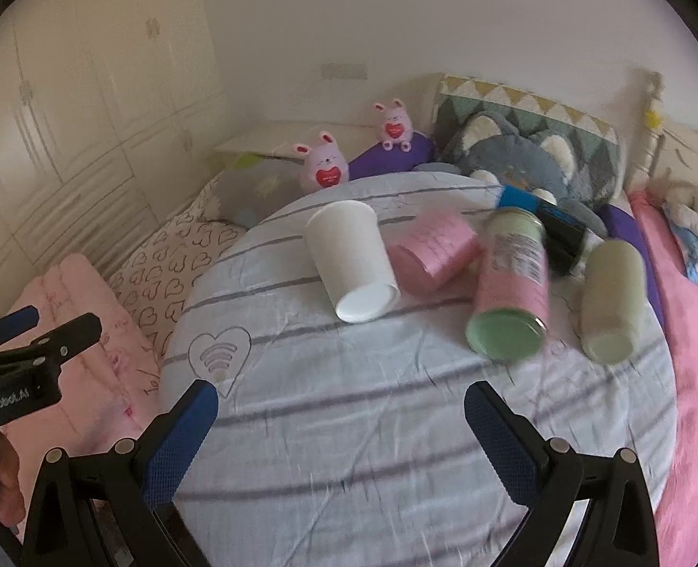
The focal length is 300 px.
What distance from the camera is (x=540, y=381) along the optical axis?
0.20m

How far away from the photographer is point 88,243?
115.8 cm

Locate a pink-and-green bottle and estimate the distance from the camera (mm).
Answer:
[510, 286], 188 mm

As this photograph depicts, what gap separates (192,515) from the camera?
144 millimetres

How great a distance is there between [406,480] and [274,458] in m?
0.09

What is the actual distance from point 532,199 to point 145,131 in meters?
1.83

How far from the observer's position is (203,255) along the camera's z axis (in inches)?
40.24

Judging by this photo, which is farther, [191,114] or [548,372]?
[191,114]

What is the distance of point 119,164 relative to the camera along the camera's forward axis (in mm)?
1172

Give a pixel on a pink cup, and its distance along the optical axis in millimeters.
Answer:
[433,252], 240 millimeters

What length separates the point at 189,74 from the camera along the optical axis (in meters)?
1.27

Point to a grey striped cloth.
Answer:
[393,427]

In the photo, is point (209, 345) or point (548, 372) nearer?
point (548, 372)

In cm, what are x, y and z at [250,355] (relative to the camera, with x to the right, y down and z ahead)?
(-8.3, 6.0, 23.4)

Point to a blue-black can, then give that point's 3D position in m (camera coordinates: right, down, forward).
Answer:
[558,228], at (0.214, -0.059, 0.245)

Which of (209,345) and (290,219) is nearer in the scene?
(209,345)

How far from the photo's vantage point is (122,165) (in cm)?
119.6

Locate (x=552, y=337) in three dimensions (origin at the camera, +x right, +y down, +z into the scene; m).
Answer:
(0.186, 0.046, 0.220)

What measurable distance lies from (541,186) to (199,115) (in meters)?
1.85

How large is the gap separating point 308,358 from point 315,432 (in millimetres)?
61

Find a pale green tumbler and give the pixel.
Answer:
(611, 298)

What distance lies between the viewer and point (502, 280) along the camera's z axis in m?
0.20

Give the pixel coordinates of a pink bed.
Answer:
[694, 379]
